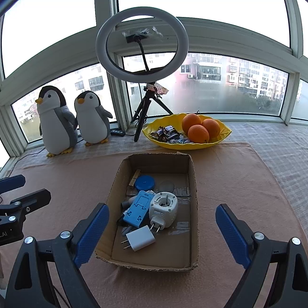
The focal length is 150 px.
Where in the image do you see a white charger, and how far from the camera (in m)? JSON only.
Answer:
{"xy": [141, 238], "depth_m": 0.236}

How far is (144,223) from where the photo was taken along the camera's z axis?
0.28 meters

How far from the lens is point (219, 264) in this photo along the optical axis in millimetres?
198

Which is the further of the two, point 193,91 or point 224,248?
point 193,91

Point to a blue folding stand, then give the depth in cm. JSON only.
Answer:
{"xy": [137, 208], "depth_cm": 28.2}

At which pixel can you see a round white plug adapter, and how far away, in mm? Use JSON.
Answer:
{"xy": [163, 208], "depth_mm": 255}

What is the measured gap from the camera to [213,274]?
0.604 ft

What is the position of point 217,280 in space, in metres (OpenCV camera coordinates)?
(0.111, 0.224, 0.173)

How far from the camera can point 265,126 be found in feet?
1.86

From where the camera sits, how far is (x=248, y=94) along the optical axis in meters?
0.57

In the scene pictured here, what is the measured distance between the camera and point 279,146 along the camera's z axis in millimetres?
440

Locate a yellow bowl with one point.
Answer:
[156,139]

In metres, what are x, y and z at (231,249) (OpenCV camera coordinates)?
(0.050, 0.061, 0.071)

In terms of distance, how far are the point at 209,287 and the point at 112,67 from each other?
22.84 inches

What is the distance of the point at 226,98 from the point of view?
1.928 feet

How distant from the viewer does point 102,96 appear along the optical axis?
57.1cm

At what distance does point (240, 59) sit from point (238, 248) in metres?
0.70

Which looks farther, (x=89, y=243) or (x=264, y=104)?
(x=264, y=104)

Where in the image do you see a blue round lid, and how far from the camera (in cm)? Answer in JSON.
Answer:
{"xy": [145, 182], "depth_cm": 35.2}

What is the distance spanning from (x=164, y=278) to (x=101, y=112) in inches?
21.15

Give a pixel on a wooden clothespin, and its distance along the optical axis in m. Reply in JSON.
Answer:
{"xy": [135, 178], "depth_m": 0.372}

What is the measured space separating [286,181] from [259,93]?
475 millimetres
